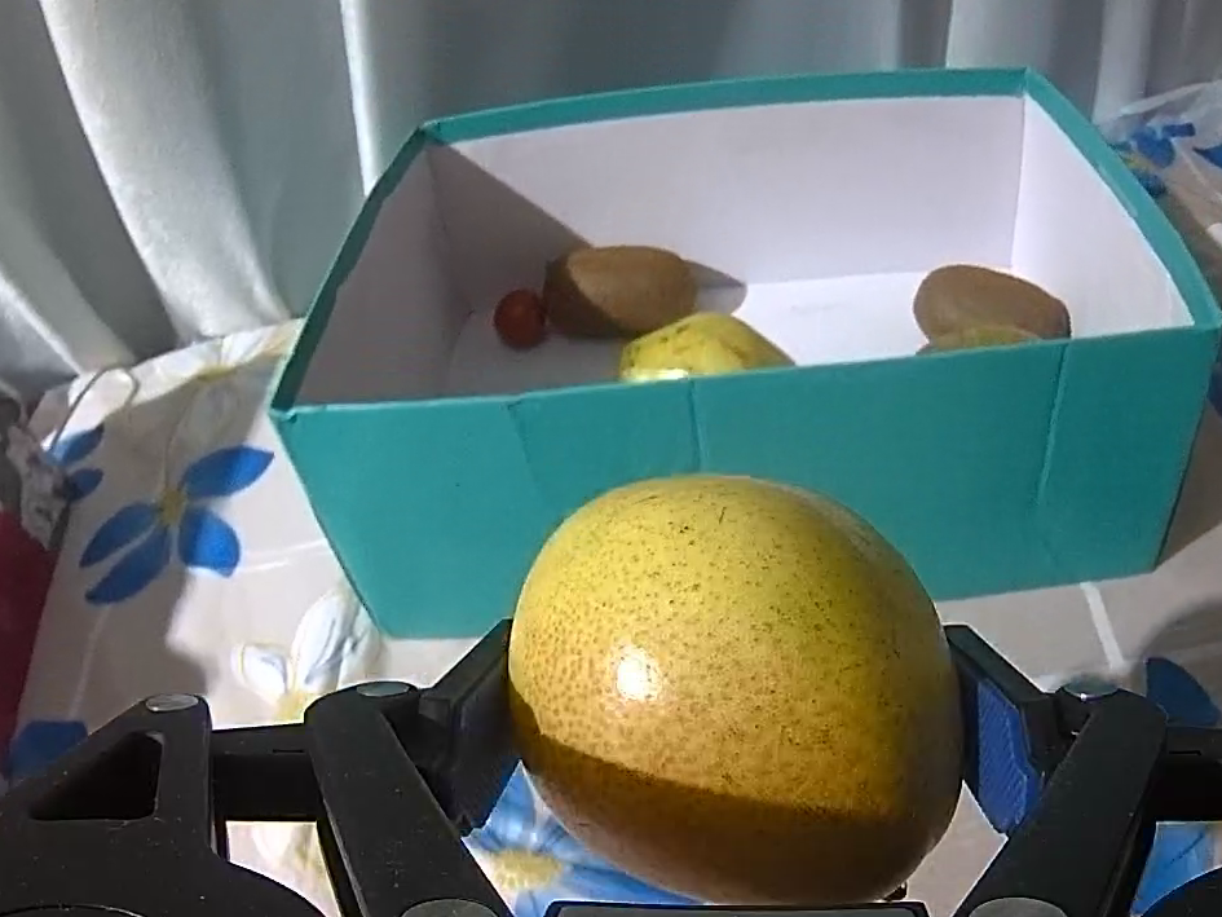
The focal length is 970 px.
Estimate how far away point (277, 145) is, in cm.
43.2
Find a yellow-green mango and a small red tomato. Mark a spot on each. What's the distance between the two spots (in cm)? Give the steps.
Yellow-green mango: at (731, 695), depth ≈ 10.3 cm
Small red tomato: at (517, 316), depth ≈ 44.4 cm
Gap across the image ≈ 12.4 cm
Depth gap = 44.4 - 10.3 = 34.1 cm
Straight-line distance = √(gap across the image² + depth gap²) = √(12.4² + 34.1²) = 36.3 cm
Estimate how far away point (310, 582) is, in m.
0.35
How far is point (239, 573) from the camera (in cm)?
36.0
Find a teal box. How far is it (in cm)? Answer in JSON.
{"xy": [773, 424], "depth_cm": 26.6}
